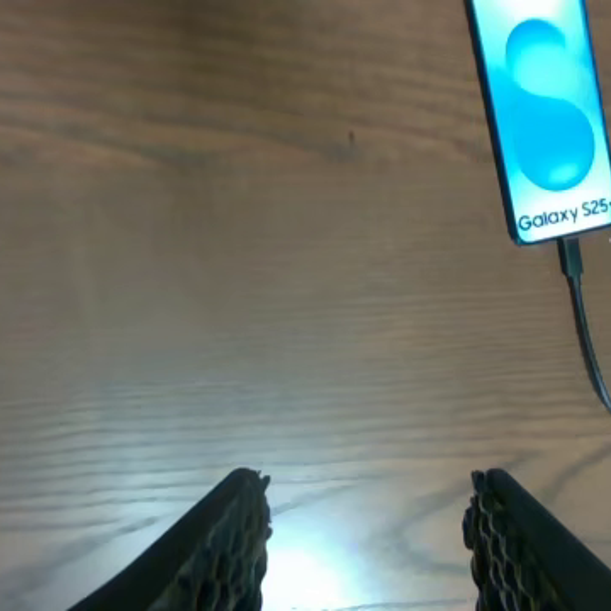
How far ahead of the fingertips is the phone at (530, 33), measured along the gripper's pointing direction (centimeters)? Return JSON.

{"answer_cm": 28.9}

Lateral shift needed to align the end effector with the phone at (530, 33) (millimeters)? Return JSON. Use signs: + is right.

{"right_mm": 99}

